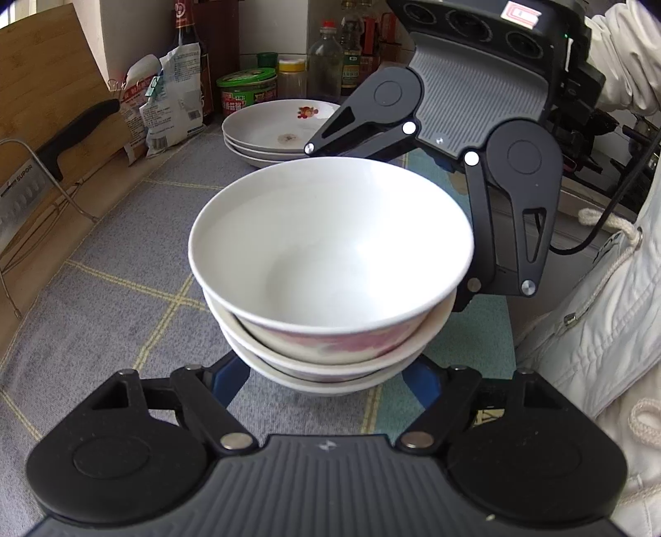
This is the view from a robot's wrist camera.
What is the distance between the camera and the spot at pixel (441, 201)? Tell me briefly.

Estimated at 0.125 meters.

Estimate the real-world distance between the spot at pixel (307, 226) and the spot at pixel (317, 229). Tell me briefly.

Looks like 0.005 meters.

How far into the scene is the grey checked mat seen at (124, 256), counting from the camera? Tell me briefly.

0.239 meters or so.

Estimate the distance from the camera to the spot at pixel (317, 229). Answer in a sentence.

The camera is 0.156 meters from the spot at pixel (317, 229).

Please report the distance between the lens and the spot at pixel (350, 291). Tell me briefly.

About 0.145 meters.

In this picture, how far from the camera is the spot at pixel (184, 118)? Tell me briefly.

Around 0.379 meters.

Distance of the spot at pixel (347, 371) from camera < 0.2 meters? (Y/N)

Y

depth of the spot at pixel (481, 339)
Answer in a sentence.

That's 0.204 meters.

